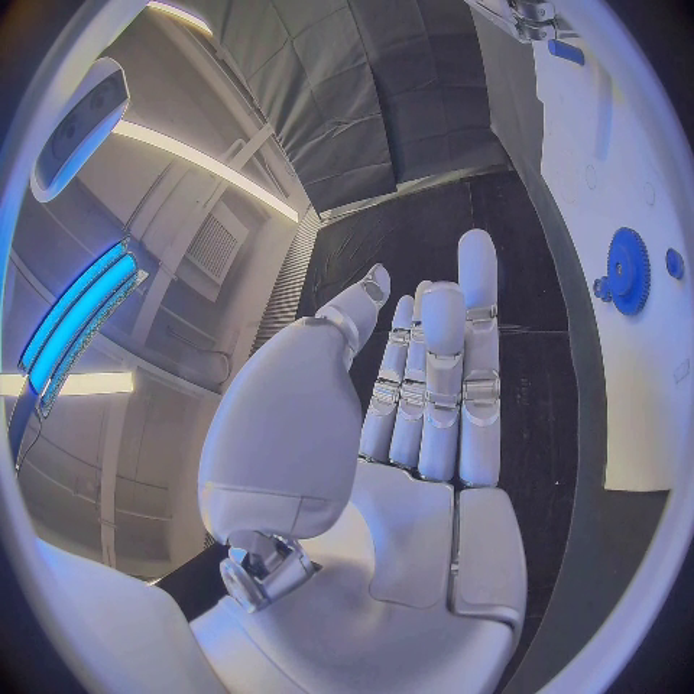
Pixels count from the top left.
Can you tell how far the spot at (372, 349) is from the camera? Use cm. 81.8 cm
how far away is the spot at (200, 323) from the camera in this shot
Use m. 1.475 m
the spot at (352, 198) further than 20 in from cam Yep
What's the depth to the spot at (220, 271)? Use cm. 160.1 cm
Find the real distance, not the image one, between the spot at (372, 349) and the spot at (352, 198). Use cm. 92.1 cm
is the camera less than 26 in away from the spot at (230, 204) Nope
